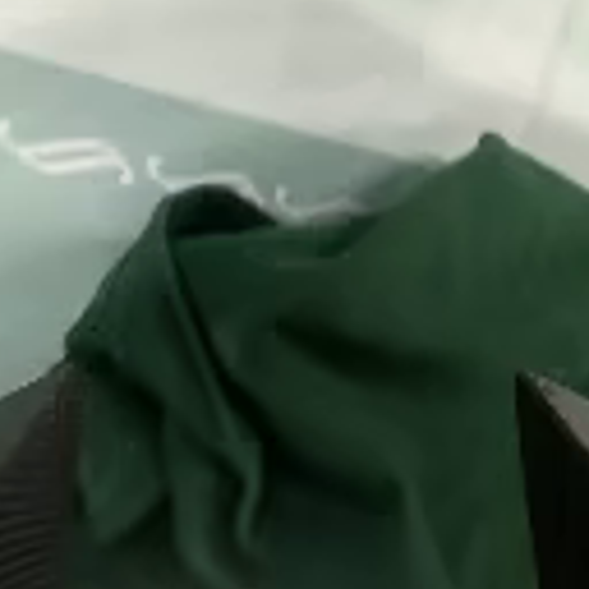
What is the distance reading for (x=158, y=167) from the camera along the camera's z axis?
252 millimetres

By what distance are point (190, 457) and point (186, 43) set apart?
0.098 m

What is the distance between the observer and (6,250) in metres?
0.240

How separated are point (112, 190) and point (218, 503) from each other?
3.20 inches

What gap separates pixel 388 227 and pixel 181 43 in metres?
0.072

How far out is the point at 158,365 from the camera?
0.257m

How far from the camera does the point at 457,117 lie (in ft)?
0.952

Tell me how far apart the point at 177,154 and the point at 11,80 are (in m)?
0.042

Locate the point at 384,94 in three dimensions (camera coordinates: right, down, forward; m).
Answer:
(0.023, -0.051, 0.277)

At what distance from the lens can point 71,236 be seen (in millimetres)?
247

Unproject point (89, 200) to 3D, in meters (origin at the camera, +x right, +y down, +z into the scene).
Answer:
(-0.046, -0.021, 0.246)

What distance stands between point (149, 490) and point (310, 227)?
0.241 ft

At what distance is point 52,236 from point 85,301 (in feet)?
0.057

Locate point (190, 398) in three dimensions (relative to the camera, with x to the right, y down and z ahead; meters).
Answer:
(-0.024, 0.024, 0.261)

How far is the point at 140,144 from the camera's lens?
9.78 inches

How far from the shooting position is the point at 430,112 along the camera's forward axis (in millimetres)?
285

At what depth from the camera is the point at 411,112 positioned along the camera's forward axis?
0.282m

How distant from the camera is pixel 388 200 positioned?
28.7cm
